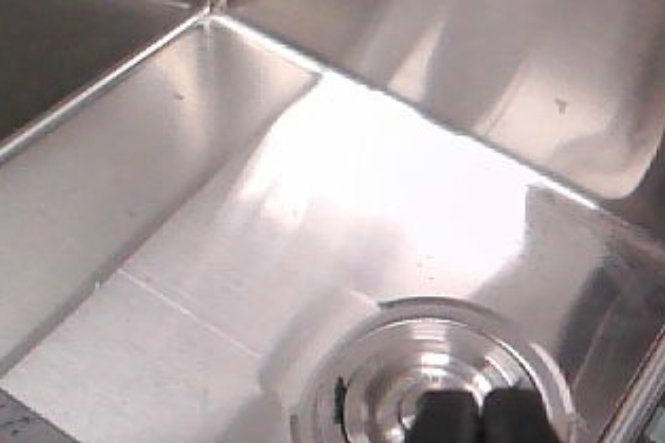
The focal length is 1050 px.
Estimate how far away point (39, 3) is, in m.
0.556
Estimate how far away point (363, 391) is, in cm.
51.2
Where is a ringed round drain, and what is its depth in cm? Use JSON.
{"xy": [426, 344], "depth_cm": 53.1}
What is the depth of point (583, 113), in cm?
56.5
